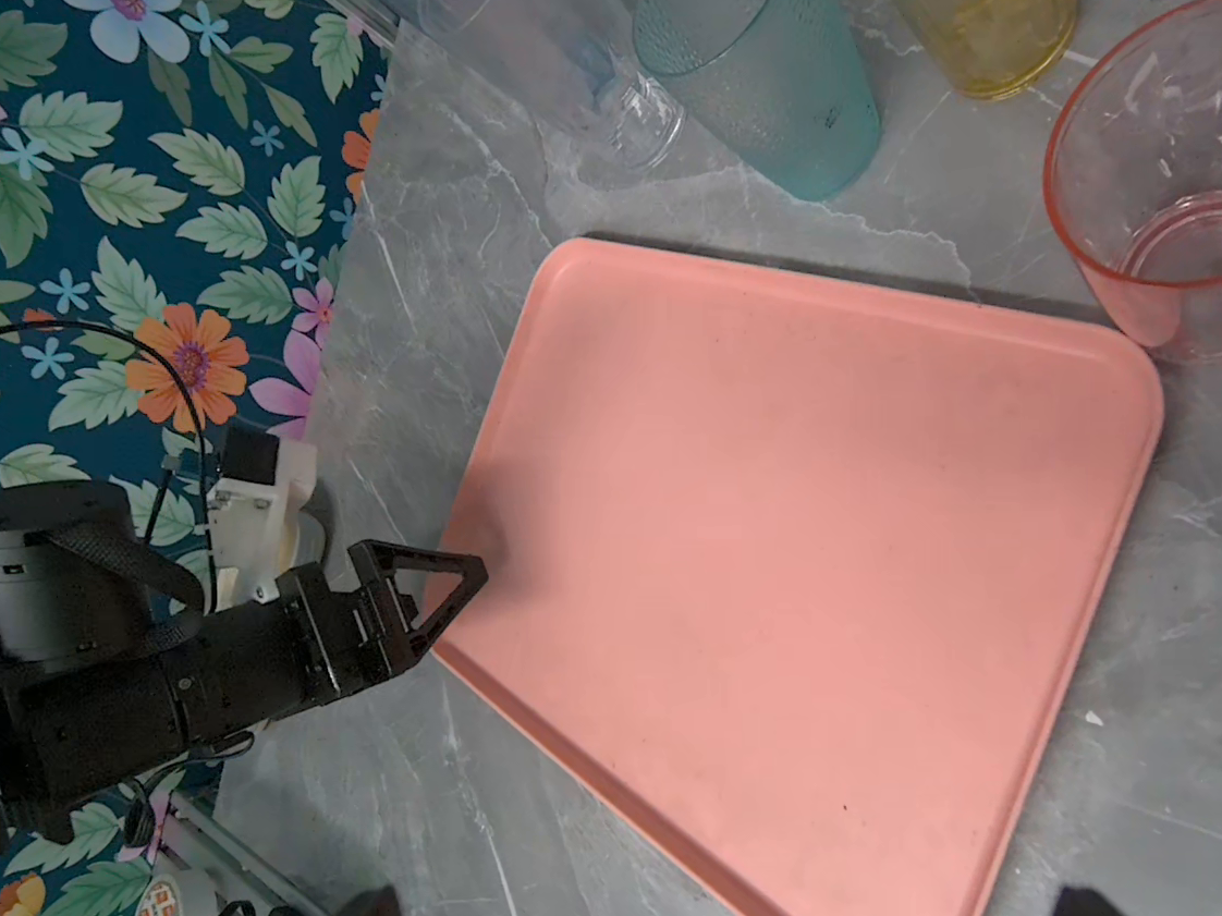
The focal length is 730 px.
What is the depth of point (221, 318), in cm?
66.7
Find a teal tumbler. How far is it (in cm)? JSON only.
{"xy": [741, 24], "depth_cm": 27.6}
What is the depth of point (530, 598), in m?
0.45
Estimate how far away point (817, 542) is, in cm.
34.6
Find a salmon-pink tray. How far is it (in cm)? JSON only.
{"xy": [798, 487], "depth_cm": 35.7}
